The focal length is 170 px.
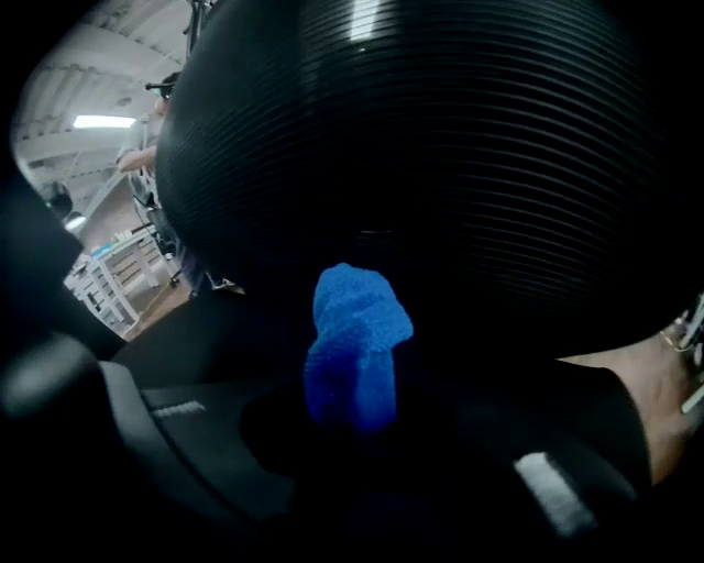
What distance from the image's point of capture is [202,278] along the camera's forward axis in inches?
37.05
